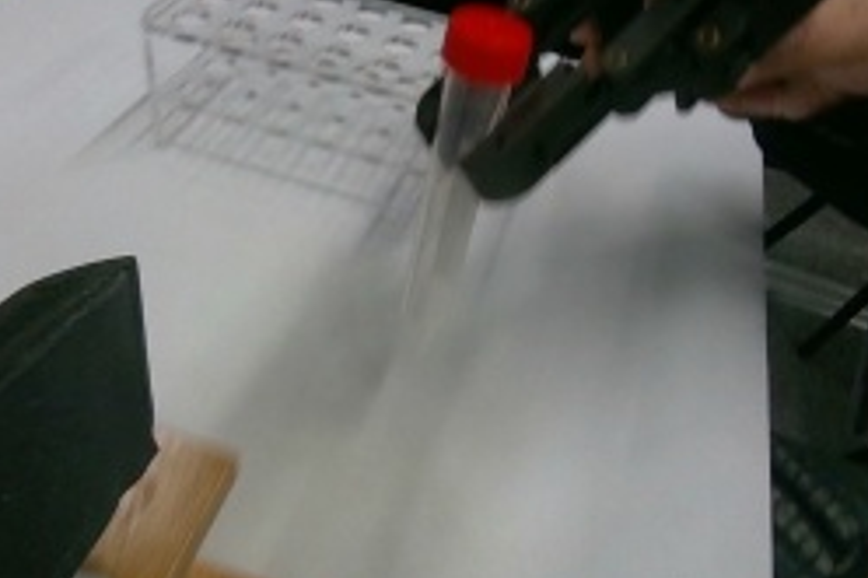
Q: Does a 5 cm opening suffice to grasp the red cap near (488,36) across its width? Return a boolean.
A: True
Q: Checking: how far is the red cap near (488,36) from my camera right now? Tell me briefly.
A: 17.8 cm.
